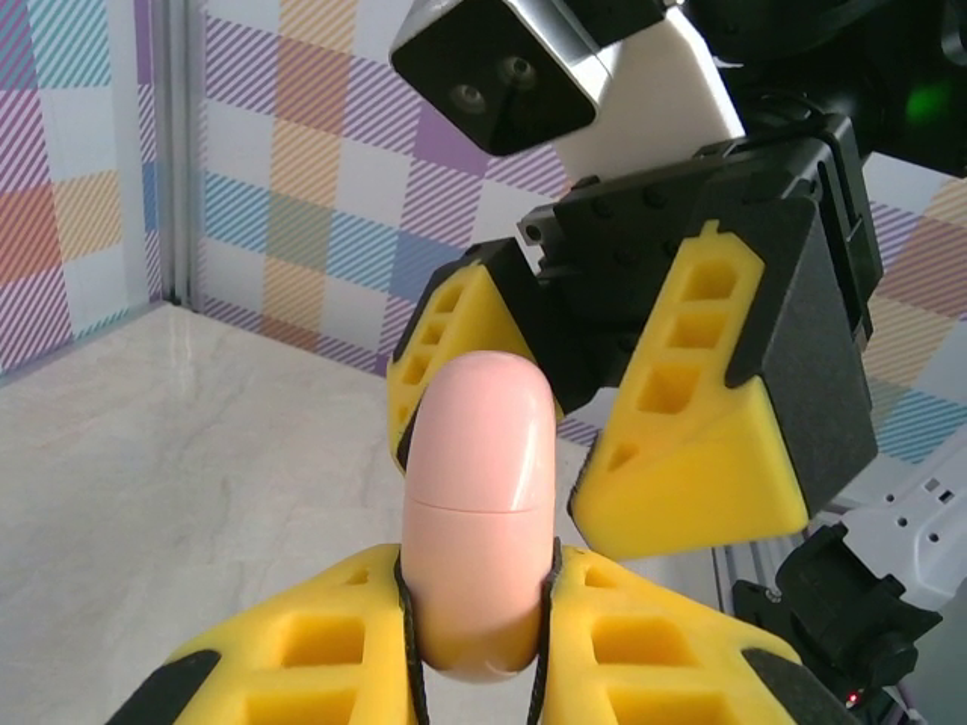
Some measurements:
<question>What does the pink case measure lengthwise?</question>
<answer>around 43 mm</answer>
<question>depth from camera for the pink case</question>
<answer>around 72 mm</answer>
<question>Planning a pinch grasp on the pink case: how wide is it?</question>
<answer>around 20 mm</answer>
